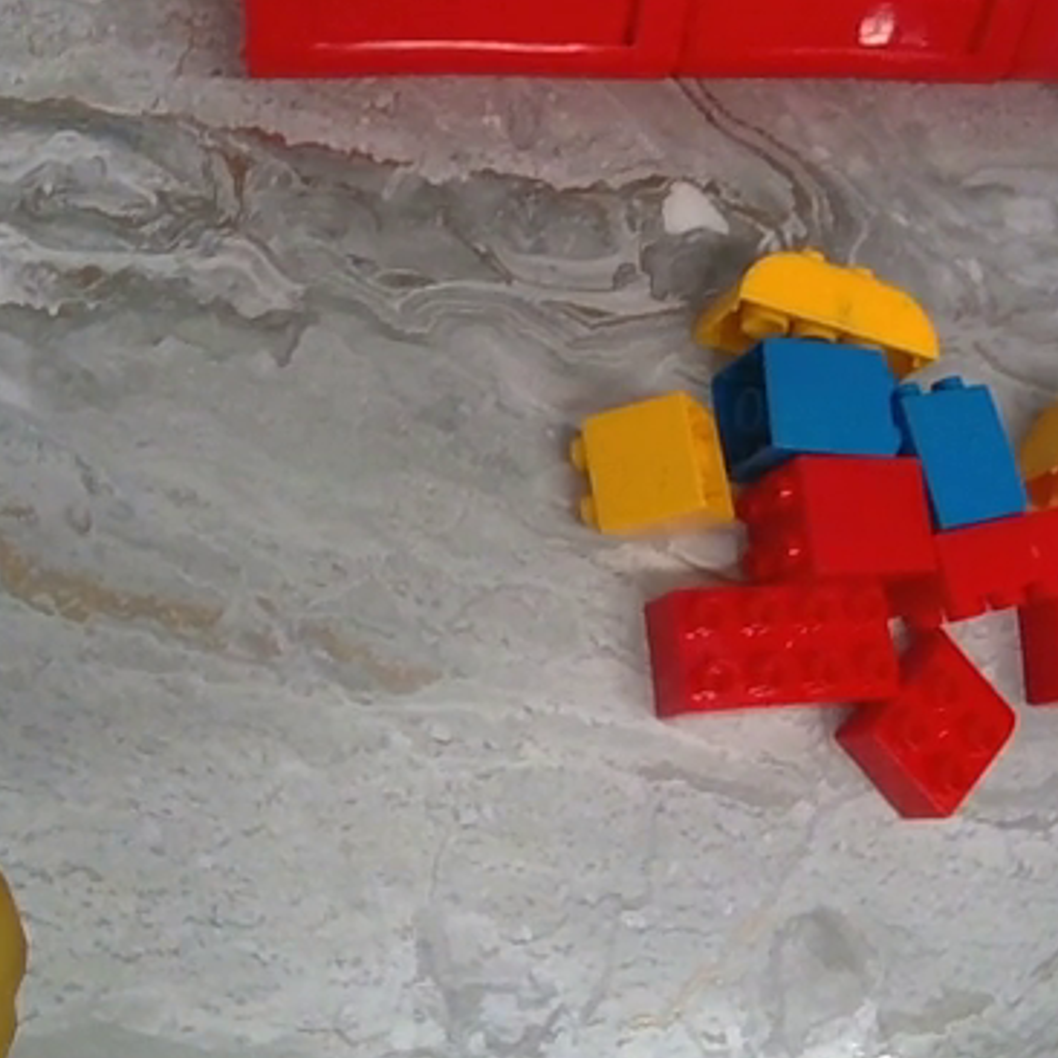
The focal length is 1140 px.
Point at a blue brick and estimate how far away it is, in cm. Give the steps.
Position in the image: (793, 397)
Edge pixels: (795, 340), (814, 451)
Span in the image = √((814 − 795)² + (451 − 340)²) = 113 px
True span ≈ 3.1 cm
Depth = focal length × true span ÷ span in the image = 1140 × 3.1 ÷ 113 = 31.3 cm
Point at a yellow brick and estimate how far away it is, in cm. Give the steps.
Position in the image: (651, 463)
Edge pixels: (586, 474), (721, 455)
Span in the image = √((721 − 586)² + (474 − 455)²) = 136 px
True span ≈ 3.6 cm
Depth = focal length × true span ÷ span in the image = 1140 × 3.6 ÷ 136 = 30.2 cm
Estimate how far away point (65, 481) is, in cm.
26.6
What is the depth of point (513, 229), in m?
0.324
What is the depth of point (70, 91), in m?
0.292
